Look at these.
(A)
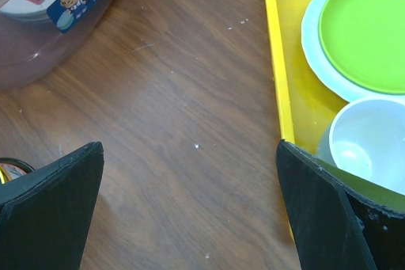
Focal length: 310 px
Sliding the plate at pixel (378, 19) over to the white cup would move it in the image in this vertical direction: down.
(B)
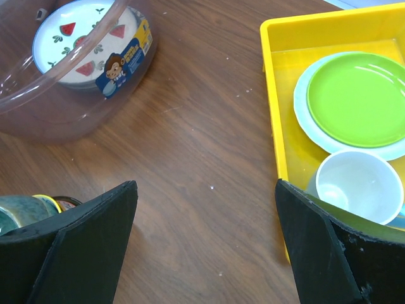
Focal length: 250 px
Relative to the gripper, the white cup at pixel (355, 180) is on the right.
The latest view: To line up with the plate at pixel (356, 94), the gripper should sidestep right.
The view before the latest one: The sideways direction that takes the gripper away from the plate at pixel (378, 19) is left.
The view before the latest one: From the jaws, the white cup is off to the right as seen in the photo.
